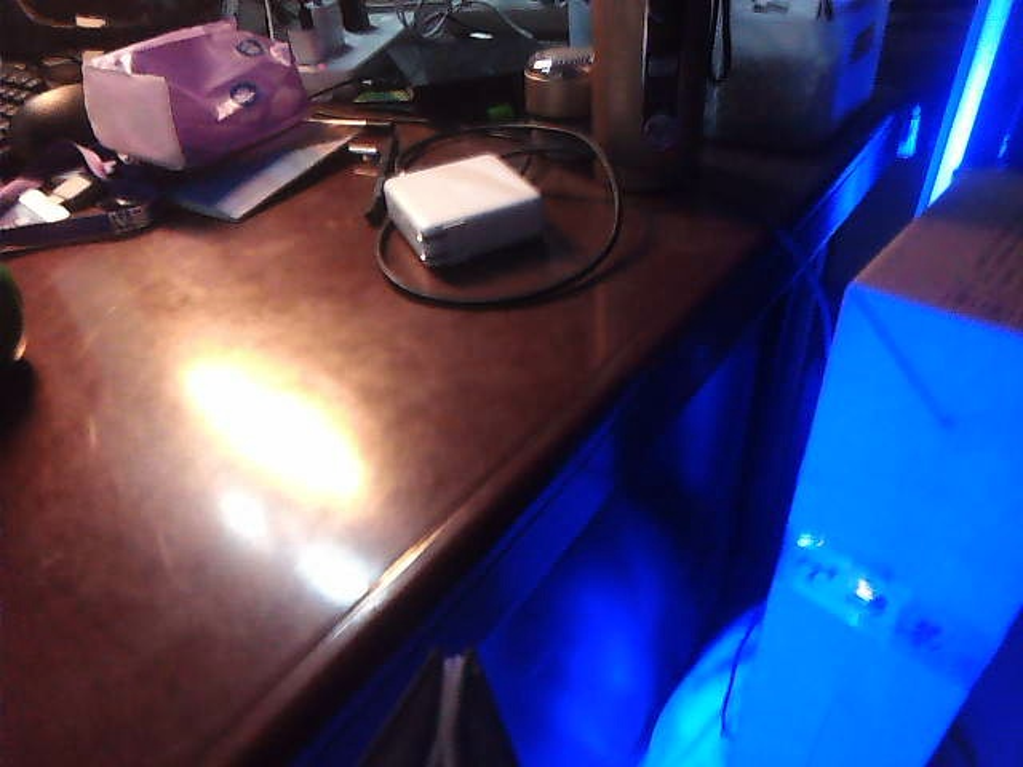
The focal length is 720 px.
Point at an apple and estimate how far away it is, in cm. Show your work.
Position in the image: (8, 318)
Endpoints: (12, 278), (12, 363)
Span in pixels = 363 - 278 = 85 px
True span ≈ 4.2 cm
Distance from the camera = focal length * true span / span in pixels = 720 * 4.2 / 85 = 35.6 cm
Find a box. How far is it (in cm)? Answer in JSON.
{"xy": [943, 481], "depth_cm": 33.7}
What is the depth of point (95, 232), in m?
0.495
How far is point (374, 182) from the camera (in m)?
0.537
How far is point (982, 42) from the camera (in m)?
0.562
